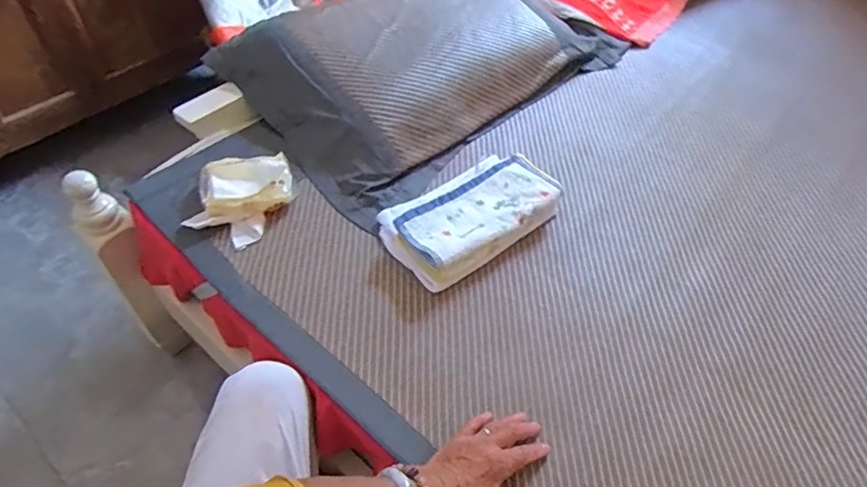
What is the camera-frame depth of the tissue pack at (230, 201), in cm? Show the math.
Edge pixels: (181, 223), (286, 157)
Physical size across the view ≈ 18.3 cm
Size in pixels = √((286 - 181)² + (223 - 157)²) = 124 px
Focal length ≈ 550 px
Depth = focal length · physical size / size in pixels = 550 · 18.3 / 124 = 81.2 cm
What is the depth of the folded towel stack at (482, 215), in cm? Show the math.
Edge pixels: (396, 259), (554, 178)
Physical size across the view ≈ 26.3 cm
Size in pixels = √((554 - 396)² + (259 - 178)²) = 178 px
Depth = focal length · physical size / size in pixels = 550 · 26.3 / 178 = 81.3 cm
